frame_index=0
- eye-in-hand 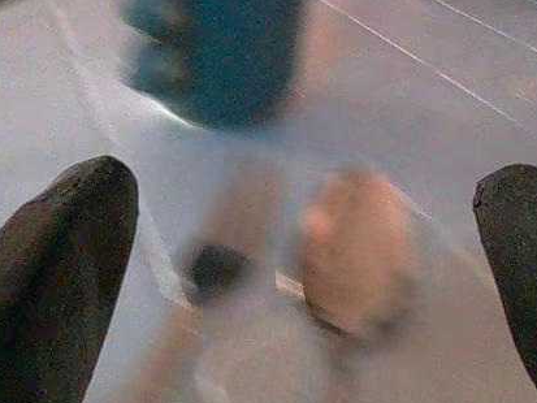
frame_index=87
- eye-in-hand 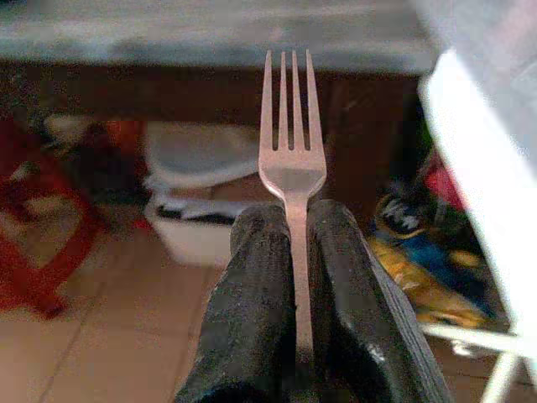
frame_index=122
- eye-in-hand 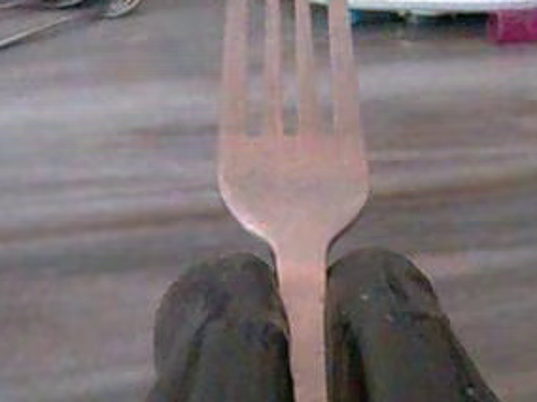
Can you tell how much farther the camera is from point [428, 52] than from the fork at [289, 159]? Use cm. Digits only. 31
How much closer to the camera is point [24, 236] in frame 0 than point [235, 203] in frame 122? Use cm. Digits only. 5
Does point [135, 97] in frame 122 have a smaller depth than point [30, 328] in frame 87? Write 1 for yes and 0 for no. 1
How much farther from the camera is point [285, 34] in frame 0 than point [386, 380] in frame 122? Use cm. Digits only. 14
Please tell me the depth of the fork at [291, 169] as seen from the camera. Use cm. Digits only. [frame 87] 11
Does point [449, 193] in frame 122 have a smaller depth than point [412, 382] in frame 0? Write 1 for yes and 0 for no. 0
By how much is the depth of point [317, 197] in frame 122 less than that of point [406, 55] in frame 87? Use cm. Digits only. 12
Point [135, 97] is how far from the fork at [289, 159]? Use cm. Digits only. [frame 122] 26
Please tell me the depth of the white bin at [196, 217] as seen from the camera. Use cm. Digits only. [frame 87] 76
